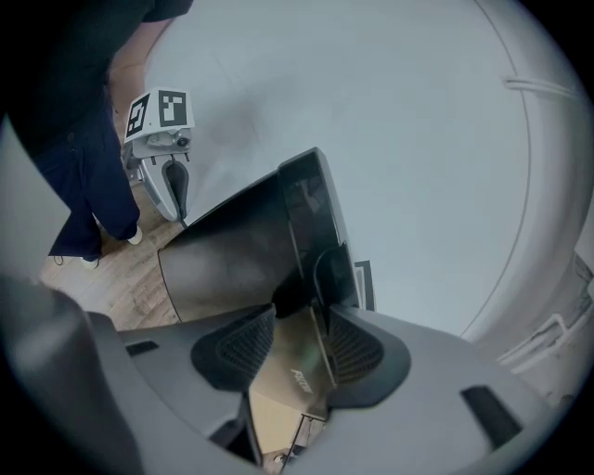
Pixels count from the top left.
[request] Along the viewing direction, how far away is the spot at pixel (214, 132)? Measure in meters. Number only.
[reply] 0.507
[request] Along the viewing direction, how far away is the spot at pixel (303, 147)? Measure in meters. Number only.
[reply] 0.468
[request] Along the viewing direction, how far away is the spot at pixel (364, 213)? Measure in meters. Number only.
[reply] 0.534
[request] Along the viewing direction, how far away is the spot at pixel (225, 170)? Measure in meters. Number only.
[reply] 0.602
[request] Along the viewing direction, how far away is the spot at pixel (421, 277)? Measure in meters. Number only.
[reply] 0.603
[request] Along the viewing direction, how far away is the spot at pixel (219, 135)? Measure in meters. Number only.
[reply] 0.513
